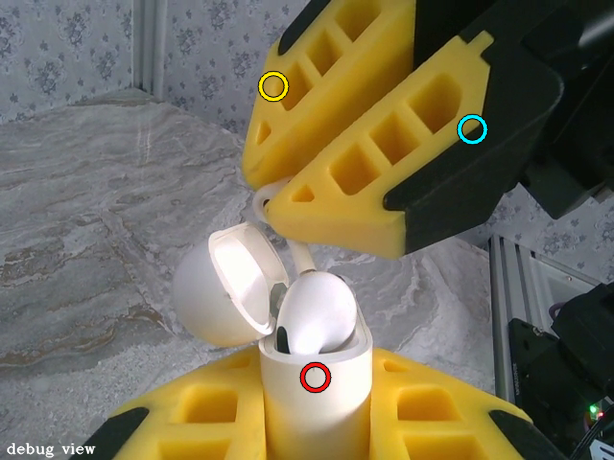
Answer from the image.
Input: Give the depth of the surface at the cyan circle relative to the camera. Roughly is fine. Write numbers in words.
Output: Seven centimetres
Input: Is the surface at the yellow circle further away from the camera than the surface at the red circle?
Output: Yes
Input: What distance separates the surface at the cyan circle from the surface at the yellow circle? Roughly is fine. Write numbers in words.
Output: Five centimetres
